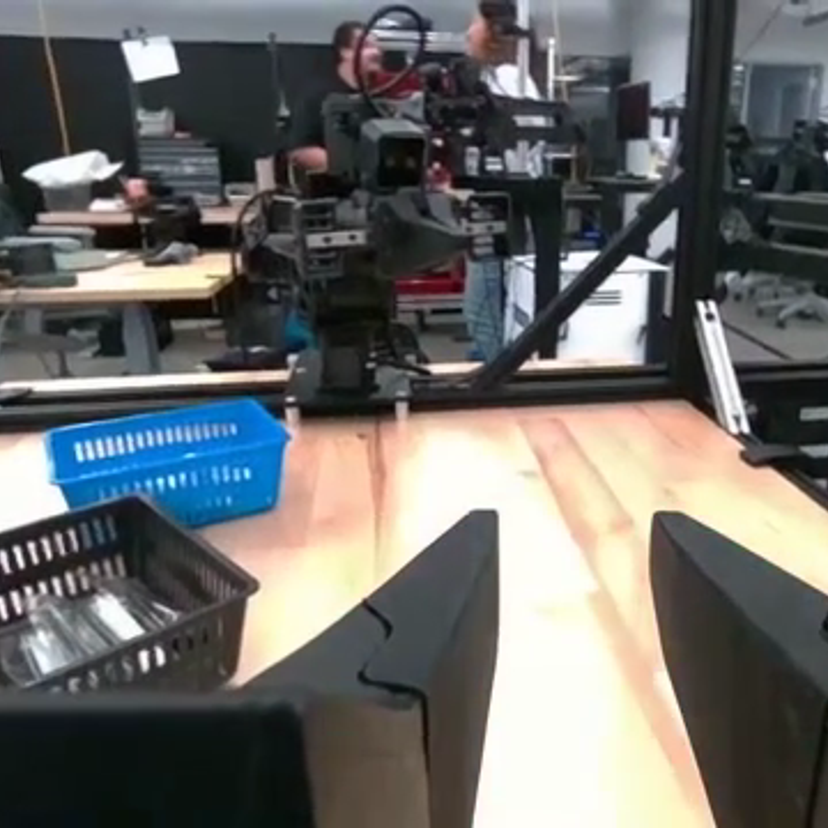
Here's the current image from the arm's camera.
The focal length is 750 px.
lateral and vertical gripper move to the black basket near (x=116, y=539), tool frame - left: 0.247 meters, down: 0.161 meters
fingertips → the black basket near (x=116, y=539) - 0.416 meters
